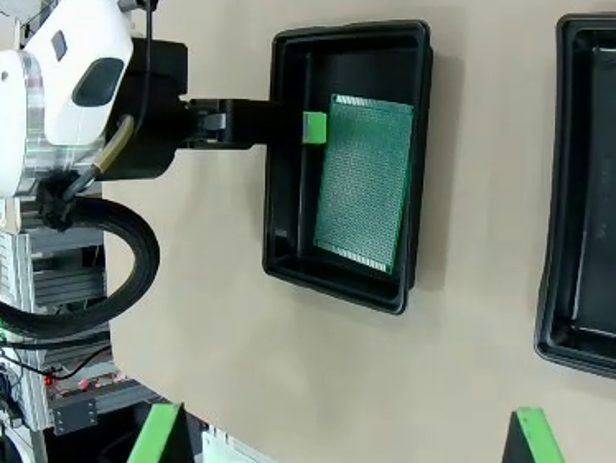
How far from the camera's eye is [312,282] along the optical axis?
0.44 m

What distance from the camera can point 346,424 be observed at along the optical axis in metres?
0.46

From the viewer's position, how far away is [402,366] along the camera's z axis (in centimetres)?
41.7

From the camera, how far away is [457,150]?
0.37 m

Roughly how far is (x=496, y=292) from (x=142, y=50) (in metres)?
0.27

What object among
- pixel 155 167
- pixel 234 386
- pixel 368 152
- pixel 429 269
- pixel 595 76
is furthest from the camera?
pixel 234 386

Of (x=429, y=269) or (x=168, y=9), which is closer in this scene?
(x=429, y=269)

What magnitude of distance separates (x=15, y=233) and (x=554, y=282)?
150.9 cm

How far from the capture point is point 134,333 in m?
0.71

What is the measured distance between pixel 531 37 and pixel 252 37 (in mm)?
258

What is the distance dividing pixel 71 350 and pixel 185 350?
1.54 metres

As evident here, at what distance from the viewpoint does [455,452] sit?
1.277ft

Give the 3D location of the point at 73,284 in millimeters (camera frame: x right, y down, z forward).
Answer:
(-908, 196, 2147)

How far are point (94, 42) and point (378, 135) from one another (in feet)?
0.68

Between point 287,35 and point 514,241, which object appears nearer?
point 514,241

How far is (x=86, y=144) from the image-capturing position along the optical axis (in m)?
0.31

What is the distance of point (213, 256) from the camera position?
569mm

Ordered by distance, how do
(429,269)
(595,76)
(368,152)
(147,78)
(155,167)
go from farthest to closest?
(368,152)
(429,269)
(155,167)
(147,78)
(595,76)

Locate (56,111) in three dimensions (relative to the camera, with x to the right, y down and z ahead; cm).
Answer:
(-13.2, -6.3, 28.5)

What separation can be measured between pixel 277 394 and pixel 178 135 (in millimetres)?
268

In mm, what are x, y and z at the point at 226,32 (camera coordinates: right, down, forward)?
(-77, -186, 525)

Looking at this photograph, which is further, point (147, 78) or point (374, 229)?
point (374, 229)

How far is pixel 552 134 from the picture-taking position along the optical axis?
0.32 meters
